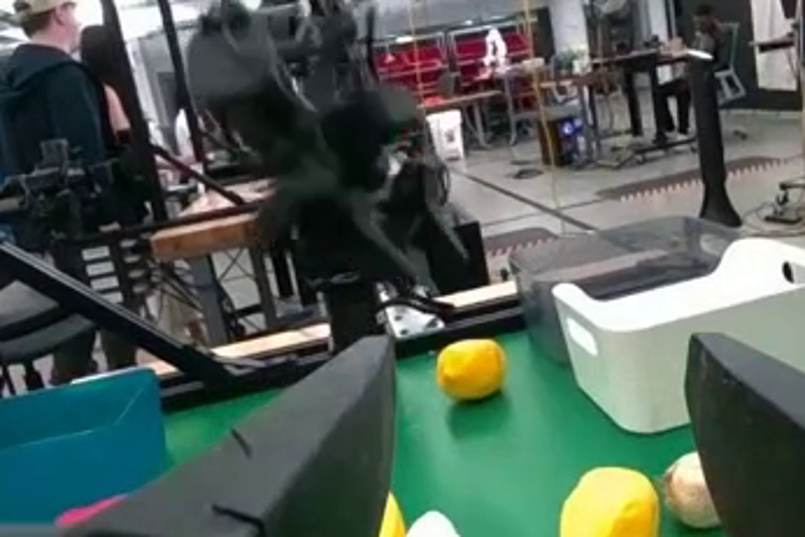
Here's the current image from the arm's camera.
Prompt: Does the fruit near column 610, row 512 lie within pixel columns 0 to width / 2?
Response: no

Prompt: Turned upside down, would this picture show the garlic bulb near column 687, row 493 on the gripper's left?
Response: yes

